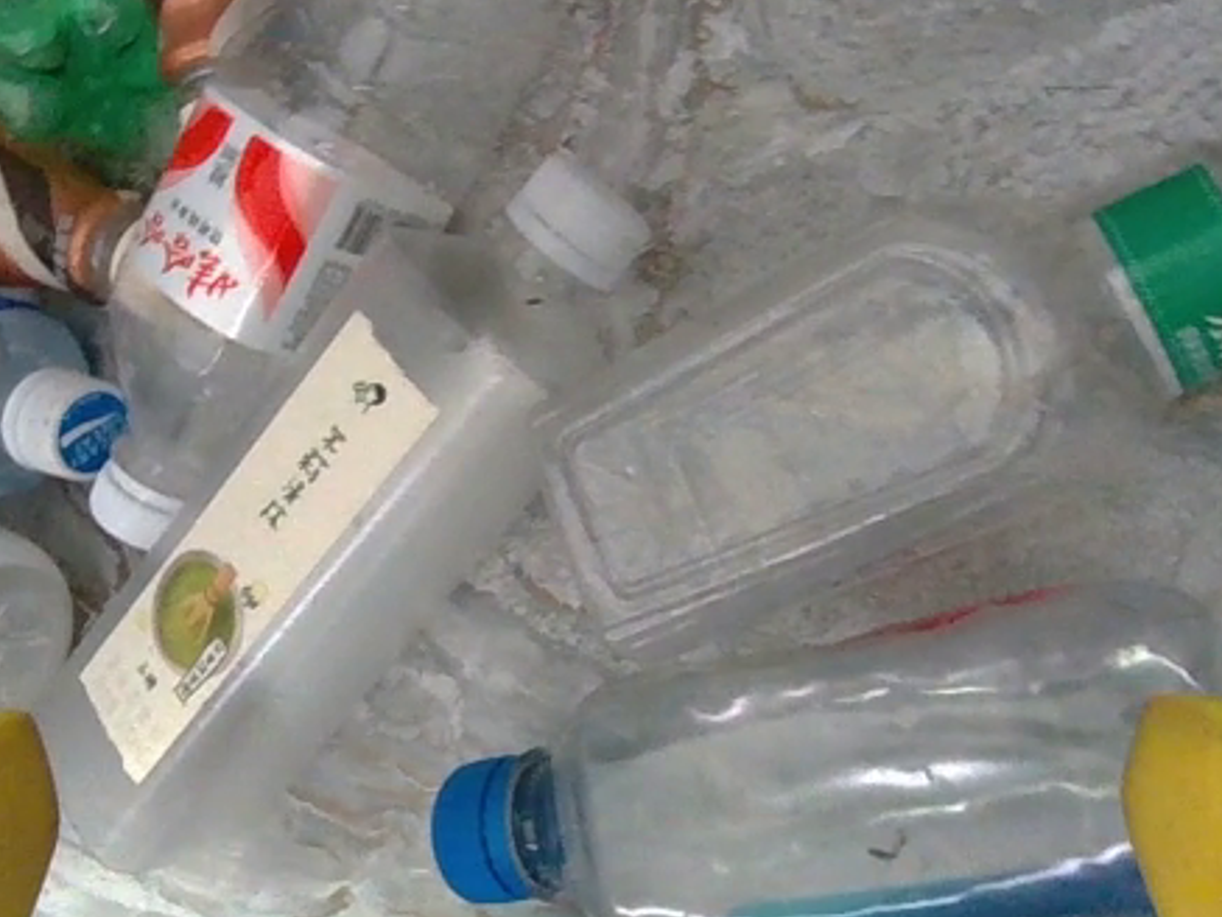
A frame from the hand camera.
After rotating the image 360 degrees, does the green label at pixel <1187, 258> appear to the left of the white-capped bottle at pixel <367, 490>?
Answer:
No
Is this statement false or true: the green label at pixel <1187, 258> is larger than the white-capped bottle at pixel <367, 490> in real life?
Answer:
False
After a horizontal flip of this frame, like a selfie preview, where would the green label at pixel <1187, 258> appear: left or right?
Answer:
Left
